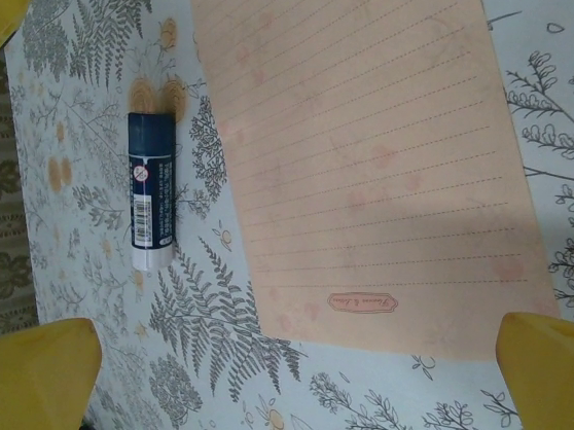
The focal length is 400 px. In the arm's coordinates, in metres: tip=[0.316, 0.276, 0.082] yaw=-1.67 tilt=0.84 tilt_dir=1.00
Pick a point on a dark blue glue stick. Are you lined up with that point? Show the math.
Dark blue glue stick: pixel (151, 188)
Where the gripper would land, going straight down: (432, 269)
Offset right in the picture ≈ -0.165 m
Offset up in the picture ≈ 0.020 m
Picture right, in the arm's axes = (cos(yaw), sin(yaw)) = (cos(-1.67), sin(-1.67)) = (-0.099, -0.995)
Picture up, in the arm's axes = (-sin(yaw), cos(yaw)) = (0.995, -0.099)
Move = offset right × picture right + offset up × picture up = -0.165 × (-0.099, -0.995) + 0.020 × (0.995, -0.099) = (0.036, 0.162) m
New position = tip + move = (0.316, 0.276) + (0.036, 0.162) = (0.352, 0.438) m
Distance to move = √(0.036² + 0.162²) = 0.166 m
Lined up (within 0.02 m)? 0.166 ≥ 0.02, so no
